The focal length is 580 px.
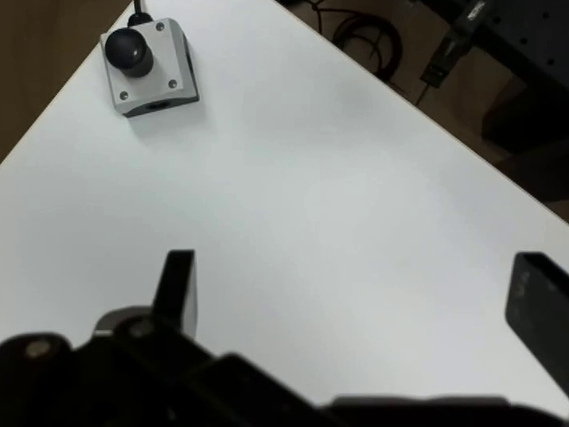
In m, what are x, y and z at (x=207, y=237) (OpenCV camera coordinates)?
(-0.079, 0.024, 0.594)

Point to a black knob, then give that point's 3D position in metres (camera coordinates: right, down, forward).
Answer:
(126, 49), at (-0.140, -0.145, 0.506)

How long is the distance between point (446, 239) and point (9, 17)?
1272 millimetres

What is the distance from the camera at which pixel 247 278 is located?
0.591m

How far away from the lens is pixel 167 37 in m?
0.548

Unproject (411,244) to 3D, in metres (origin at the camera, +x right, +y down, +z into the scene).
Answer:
(0.124, 0.031, 0.587)

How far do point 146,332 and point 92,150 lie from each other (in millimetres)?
527

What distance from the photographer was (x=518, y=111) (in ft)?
3.864

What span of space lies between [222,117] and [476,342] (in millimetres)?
335

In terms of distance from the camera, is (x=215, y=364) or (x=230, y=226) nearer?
(x=215, y=364)

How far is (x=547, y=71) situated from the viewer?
532 mm

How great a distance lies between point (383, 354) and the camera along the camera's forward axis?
1.917 ft

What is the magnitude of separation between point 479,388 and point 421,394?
0.181ft

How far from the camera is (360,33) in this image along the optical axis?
4.435 feet

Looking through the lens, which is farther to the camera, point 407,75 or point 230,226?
point 407,75

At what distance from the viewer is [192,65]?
0.602 metres

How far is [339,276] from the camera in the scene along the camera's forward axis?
1.931 feet
